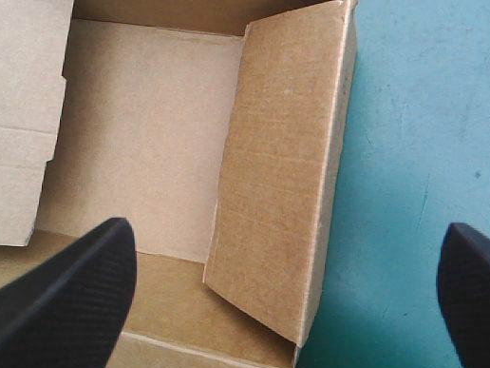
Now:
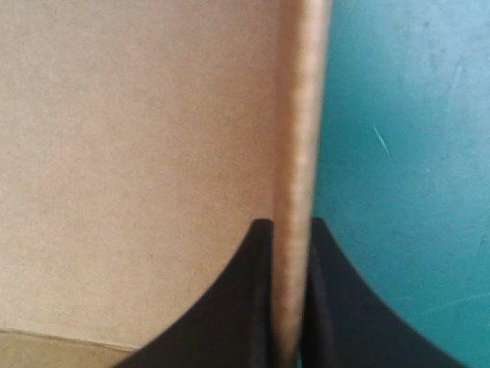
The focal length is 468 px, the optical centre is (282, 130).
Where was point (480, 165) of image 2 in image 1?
[420, 153]
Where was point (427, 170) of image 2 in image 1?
[394, 156]
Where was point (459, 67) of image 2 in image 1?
[405, 105]
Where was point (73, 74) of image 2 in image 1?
[221, 109]
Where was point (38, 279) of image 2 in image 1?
[182, 223]
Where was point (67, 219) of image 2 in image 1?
[205, 186]
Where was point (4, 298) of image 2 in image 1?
[160, 236]
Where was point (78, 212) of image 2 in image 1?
[211, 182]
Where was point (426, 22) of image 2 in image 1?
[388, 84]
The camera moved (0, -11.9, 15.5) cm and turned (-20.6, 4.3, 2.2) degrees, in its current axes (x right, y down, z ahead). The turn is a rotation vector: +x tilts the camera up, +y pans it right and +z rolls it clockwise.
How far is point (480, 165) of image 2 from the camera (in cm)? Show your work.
In image 1: (420, 153)
Lens distortion: small
With the camera's turn undone = (420, 153) rotated by (20.6, -4.3, -2.2) degrees = (386, -24)
Parallax in y = -24 - 165 = -189 px
Pixels from centre = -24 - 130 = -154 px
Depth = (focal length · move down - pixels from centre · move ahead) / parallax = (468 · (-11.9) - (-154) · 15.5) / (-189) = (-5569.2 - (-2387)) / (-189) = -3182.2 / (-189) = 16.8 cm
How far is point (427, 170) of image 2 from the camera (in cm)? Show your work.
In image 1: (394, 156)
Lens distortion: small
With the camera's turn undone = (394, 156) rotated by (20.6, -4.3, -2.2) degrees = (359, -20)
Parallax in y = -20 - 170 = -190 px
Pixels from centre = -20 - 130 = -150 px
Depth = (focal length · move down - pixels from centre · move ahead) / parallax = (468 · (-11.9) - (-150) · 15.5) / (-190) = (-5569.2 - (-2325)) / (-190) = -3244.2 / (-190) = 17.1 cm
